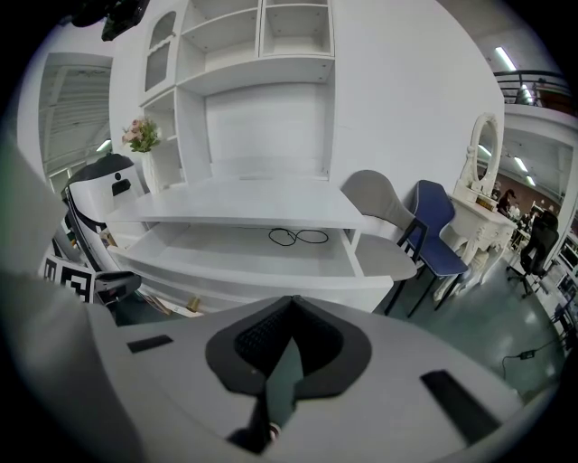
I'm trying to figure out if the point at <219, 174> or the point at <314, 191> is closer to the camera. Which?
=> The point at <314, 191>, I think.
Could you estimate how far the drawer at <245, 247> is from the camera?
=> 37.8 cm.
What is the depth value of the point at <349, 111>?
=> Somewhere near 56.6 cm.
For the point at <204, 258> and the point at <338, 320>, whose distance to the camera is larger?
=> The point at <204, 258> is farther.
